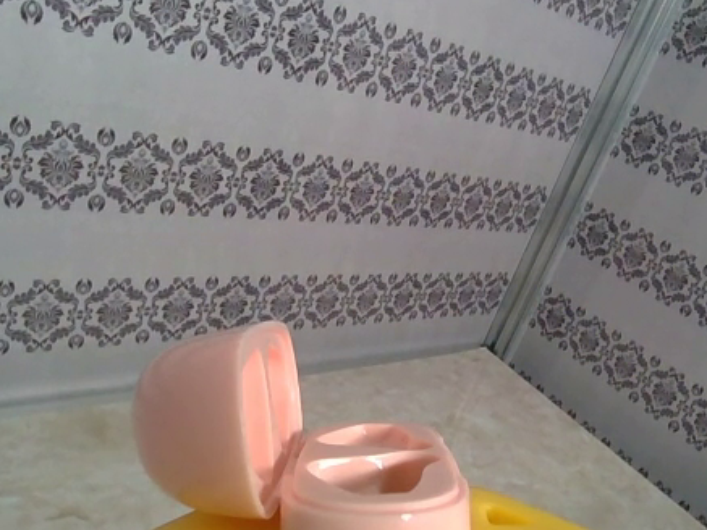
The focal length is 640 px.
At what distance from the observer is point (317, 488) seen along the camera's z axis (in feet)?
0.21

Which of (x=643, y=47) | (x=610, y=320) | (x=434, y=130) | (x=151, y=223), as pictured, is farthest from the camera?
(x=610, y=320)

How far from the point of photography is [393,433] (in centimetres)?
8.9

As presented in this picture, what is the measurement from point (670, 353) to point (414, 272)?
1.089ft

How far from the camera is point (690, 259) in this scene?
2.464 feet

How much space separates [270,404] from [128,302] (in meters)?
0.54

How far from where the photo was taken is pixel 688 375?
29.58 inches

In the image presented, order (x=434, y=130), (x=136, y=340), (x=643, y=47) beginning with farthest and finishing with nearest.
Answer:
(x=643, y=47) → (x=434, y=130) → (x=136, y=340)

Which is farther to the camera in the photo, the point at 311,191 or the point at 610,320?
the point at 610,320

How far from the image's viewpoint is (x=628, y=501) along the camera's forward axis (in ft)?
2.19

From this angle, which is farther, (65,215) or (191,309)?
(191,309)

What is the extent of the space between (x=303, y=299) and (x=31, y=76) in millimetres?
347

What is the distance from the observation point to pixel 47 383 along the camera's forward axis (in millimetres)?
568

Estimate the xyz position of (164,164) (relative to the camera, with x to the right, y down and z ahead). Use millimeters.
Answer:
(-157, -83, 535)

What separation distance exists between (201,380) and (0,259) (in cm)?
49.9

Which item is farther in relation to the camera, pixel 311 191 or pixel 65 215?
pixel 311 191

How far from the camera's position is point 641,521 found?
0.64 metres

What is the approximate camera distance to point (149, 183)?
0.54m

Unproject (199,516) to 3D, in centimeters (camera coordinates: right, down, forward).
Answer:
(-1.9, 3.0, 7.6)

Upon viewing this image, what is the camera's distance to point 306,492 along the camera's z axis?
2.49 inches

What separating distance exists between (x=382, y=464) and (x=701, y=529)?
740 millimetres

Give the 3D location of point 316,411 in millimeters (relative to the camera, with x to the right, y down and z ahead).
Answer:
(-38, 151, 651)

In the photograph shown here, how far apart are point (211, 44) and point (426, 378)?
0.46 m
